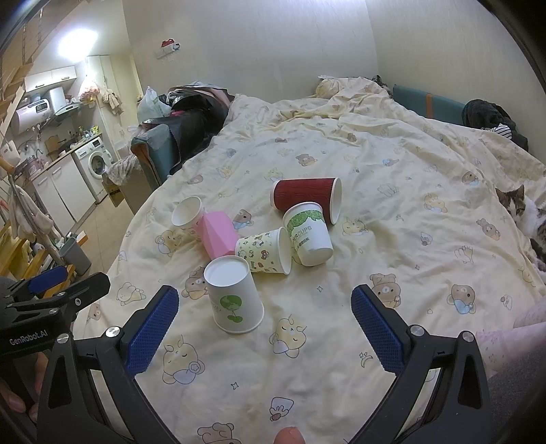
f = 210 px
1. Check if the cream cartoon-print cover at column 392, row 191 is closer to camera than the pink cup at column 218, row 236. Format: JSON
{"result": false}
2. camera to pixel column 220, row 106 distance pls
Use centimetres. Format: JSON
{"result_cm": 113.7}
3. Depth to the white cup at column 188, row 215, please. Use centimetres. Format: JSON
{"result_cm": 37.8}
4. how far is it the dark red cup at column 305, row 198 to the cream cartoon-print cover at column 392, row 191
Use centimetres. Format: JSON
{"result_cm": 21.8}
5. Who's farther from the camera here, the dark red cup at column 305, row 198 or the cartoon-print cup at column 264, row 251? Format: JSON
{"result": "dark red cup"}
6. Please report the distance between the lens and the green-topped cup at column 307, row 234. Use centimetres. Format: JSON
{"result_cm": 30.1}
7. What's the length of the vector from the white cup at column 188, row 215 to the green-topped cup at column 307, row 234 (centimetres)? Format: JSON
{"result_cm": 22.2}
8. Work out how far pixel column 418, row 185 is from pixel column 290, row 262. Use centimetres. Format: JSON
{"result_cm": 37.0}
